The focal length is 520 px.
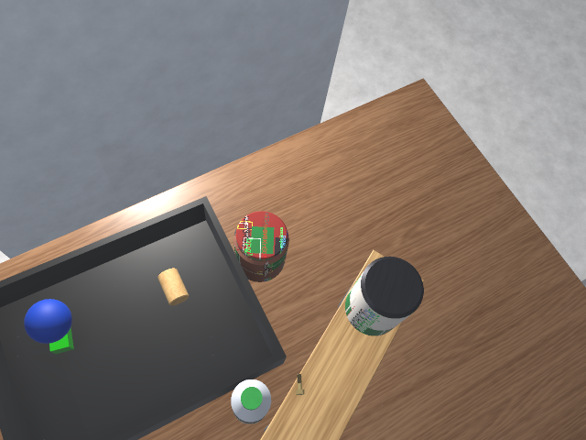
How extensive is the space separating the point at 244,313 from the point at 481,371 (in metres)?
0.414

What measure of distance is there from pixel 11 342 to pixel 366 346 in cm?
57.1

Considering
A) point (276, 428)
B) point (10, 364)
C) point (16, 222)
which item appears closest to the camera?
point (276, 428)

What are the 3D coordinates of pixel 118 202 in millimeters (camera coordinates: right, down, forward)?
(-509, -52, 1527)

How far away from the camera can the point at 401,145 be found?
41.61 inches

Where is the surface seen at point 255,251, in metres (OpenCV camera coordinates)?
(-0.059, 0.049, 0.814)

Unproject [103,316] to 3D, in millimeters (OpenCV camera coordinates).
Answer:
(-315, 160, 867)

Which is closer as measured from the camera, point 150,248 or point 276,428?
point 276,428

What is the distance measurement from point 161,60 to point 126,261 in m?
0.466

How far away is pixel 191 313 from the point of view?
882mm

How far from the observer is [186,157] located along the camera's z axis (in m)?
1.508

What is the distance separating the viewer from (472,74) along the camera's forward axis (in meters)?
2.022

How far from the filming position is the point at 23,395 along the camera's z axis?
80.9 cm

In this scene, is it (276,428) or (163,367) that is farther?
(163,367)

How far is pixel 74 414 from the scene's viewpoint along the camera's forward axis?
2.641ft

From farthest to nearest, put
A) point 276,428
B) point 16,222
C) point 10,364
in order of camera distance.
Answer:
point 16,222 > point 10,364 > point 276,428

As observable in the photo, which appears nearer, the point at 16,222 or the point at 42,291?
the point at 42,291

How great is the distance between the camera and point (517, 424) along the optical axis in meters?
0.859

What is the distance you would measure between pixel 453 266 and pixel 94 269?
0.639 m

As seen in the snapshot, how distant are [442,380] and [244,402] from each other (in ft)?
1.166

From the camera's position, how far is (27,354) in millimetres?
834

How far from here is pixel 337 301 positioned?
91.6cm

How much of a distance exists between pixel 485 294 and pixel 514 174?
1.053 metres
